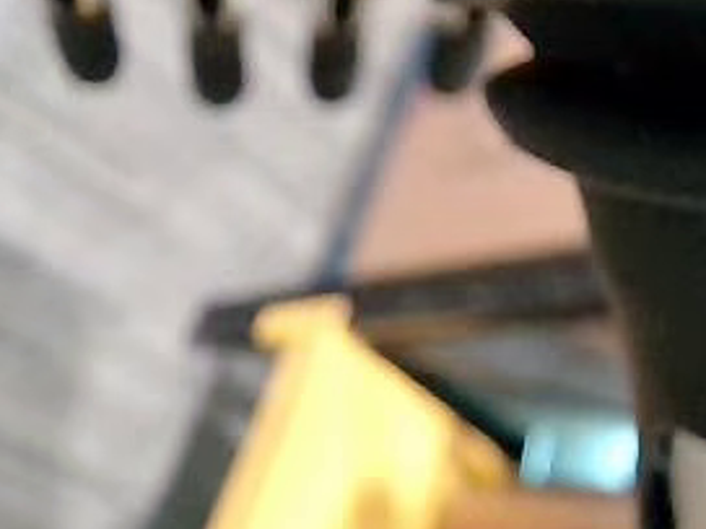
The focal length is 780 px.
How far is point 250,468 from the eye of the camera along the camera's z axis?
0.53 m

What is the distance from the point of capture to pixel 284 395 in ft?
1.82

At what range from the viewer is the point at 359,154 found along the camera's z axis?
0.86m

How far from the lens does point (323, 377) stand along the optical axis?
0.55 metres

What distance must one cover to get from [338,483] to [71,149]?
357 mm

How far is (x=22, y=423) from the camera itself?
0.59 m

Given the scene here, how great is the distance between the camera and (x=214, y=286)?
741mm

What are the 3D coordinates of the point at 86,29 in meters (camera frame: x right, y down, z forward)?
(-0.052, -0.046, 0.147)

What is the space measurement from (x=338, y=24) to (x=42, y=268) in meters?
0.54

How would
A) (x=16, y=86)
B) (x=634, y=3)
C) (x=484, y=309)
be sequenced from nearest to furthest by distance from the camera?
(x=634, y=3)
(x=484, y=309)
(x=16, y=86)

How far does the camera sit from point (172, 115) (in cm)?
72.8

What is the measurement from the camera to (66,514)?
612 millimetres

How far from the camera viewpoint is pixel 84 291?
2.114 ft

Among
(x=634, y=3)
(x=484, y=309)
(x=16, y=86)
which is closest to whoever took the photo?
(x=634, y=3)

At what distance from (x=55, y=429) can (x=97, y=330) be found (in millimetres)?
89

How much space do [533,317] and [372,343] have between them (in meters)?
0.13

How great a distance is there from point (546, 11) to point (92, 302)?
63.0 cm

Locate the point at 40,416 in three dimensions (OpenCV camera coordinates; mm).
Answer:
(-252, 123, 606)

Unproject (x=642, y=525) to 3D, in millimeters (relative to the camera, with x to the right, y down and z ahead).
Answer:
(28, 26, 84)

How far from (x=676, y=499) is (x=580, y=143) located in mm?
33

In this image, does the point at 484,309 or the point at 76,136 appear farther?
the point at 76,136

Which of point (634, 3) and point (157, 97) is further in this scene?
point (157, 97)
